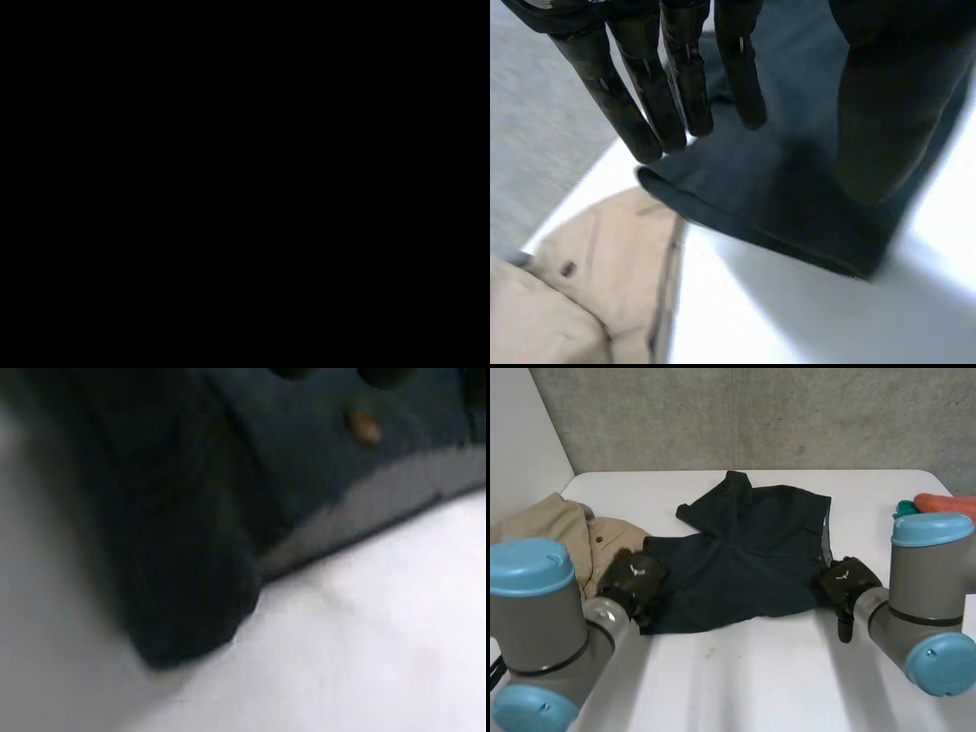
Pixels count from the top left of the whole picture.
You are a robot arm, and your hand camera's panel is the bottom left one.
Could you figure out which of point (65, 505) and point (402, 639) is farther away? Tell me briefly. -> Point (402, 639) is further away.
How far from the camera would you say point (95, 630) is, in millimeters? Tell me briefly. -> The depth is 163 mm.
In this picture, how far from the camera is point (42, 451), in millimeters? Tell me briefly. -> It's about 175 mm away.
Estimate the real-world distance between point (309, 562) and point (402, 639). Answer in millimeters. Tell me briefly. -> The distance is about 41 mm.
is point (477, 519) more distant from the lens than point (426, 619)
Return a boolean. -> true
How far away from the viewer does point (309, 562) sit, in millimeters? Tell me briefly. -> 223 mm.
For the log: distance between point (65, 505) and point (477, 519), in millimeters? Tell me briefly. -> My estimate is 200 mm.
